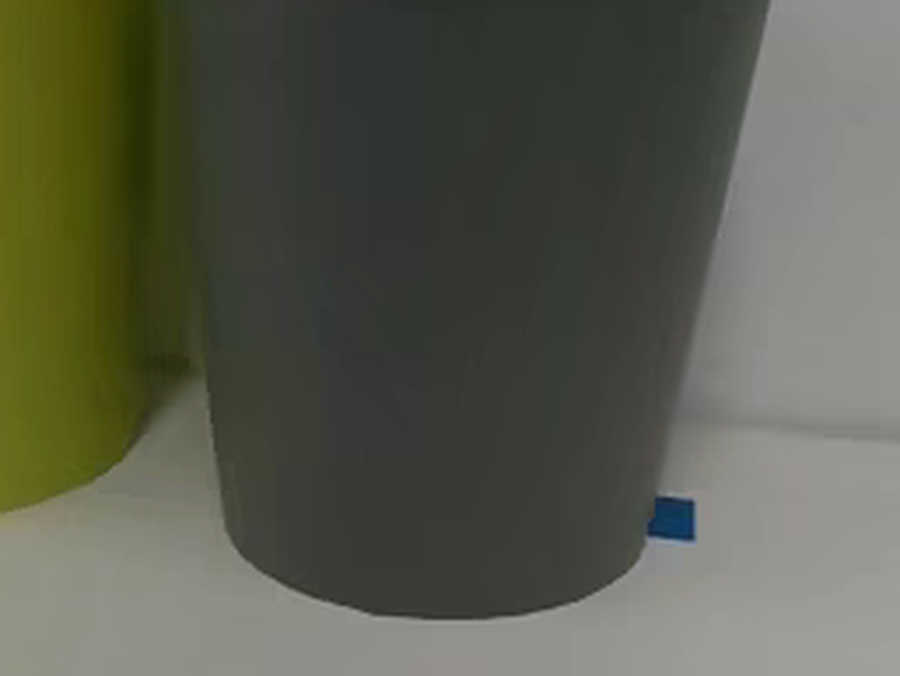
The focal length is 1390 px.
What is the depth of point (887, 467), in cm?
61.5
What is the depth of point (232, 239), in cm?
41.3
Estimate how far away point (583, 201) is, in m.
0.394
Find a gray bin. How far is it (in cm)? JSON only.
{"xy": [457, 218], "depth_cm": 38.7}
